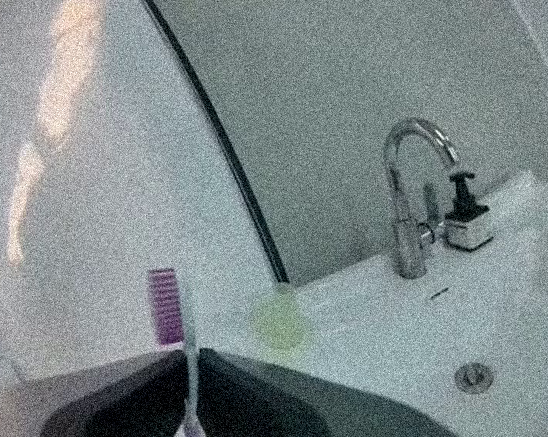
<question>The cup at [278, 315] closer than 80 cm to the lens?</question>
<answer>yes</answer>
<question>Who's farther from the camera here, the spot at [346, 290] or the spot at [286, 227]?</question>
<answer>The spot at [286, 227].</answer>
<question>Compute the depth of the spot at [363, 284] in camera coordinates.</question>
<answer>Its depth is about 45.8 cm.</answer>
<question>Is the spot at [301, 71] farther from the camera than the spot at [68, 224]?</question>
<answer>yes</answer>
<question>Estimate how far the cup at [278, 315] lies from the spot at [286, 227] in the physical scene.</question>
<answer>My estimate is 28.0 cm.</answer>
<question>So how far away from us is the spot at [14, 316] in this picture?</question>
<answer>Estimated at 41.7 cm.</answer>
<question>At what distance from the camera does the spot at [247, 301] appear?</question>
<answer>46.8 cm from the camera.</answer>
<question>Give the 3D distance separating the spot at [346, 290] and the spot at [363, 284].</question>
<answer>3.6 cm or so.</answer>
